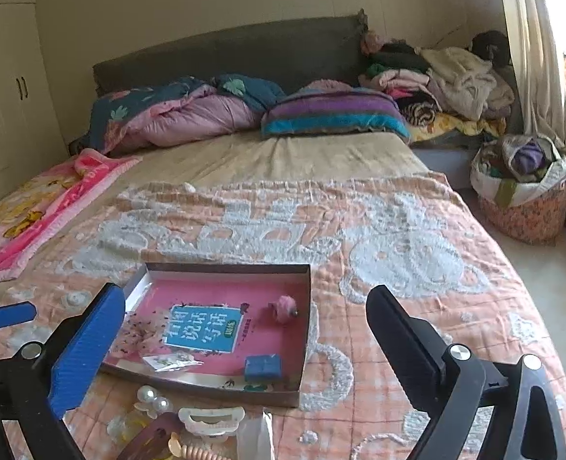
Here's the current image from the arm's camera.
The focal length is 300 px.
(1) What's the depth of the spot at (348, 141) in this frame?
Solution: I'd say 1104 millimetres.
(2) What's the camera's distance to the spot at (199, 304)?
Solution: It's roughly 460 millimetres from the lens.
(3) which one closer to camera, the spot at (301, 279) or the spot at (154, 178)?
Solution: Pretty sure it's the spot at (301, 279).
(4) Measure the straight-line distance from the spot at (450, 408) to the spot at (199, 304).
Solution: It's about 447 millimetres.
(5) The spot at (450, 408) is how far from the camera?
Solution: The depth is 55 millimetres.
(6) what depth is the spot at (280, 169) at
Solution: The spot at (280, 169) sits about 933 millimetres away.
(7) Find the distance between the spot at (43, 287) and the spot at (154, 178).
Solution: Around 606 millimetres, point to point.
(8) What is the distance between the spot at (348, 141) and the spot at (280, 169), measured point to point?
Solution: I'd say 346 millimetres.
